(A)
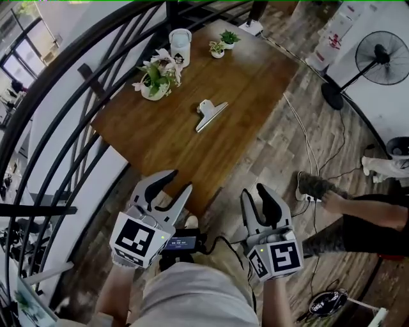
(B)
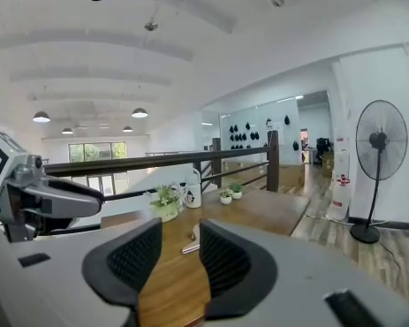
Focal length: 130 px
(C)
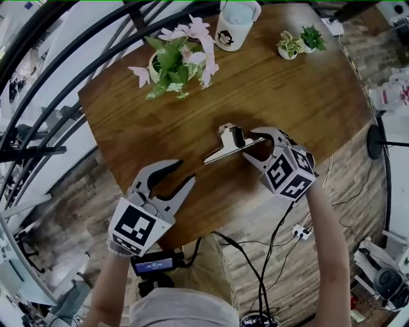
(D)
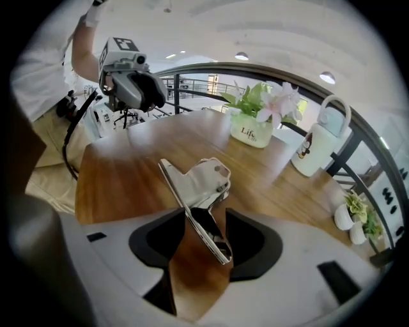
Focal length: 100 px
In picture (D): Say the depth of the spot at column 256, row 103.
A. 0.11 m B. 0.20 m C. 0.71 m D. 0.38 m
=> B
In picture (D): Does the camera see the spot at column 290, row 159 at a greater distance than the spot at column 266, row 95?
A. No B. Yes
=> B
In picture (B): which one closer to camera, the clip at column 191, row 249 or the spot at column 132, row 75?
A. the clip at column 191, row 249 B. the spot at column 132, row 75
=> A
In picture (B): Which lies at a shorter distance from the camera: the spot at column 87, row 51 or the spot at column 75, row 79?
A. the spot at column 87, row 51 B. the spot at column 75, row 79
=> A
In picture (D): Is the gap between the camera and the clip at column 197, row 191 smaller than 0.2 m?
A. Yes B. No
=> A
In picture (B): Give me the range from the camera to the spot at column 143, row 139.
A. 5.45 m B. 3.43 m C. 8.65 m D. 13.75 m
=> A
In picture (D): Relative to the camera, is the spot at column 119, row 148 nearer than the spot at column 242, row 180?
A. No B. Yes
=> A
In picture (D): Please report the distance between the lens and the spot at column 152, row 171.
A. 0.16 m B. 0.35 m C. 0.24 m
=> A
